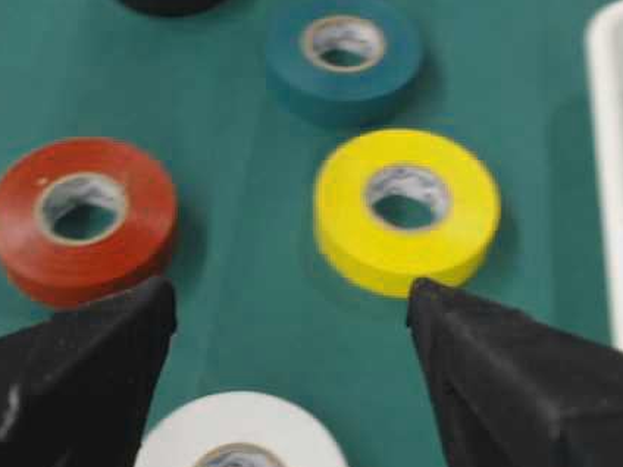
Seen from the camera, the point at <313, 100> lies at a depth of 42 cm.
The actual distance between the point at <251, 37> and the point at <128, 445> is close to 36 cm.
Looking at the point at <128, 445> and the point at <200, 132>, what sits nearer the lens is the point at <128, 445>.
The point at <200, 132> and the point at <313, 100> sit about 5 cm from each other.
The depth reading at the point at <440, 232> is 38 cm.
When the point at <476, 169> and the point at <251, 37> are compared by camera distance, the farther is the point at <251, 37>.
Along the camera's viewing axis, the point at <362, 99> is 42 cm out.
